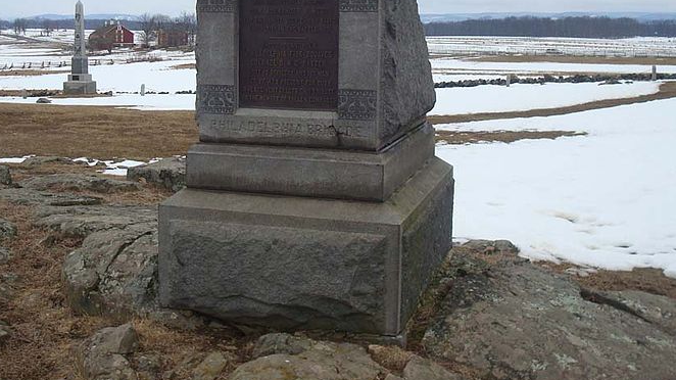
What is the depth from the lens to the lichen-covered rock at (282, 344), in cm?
415.2
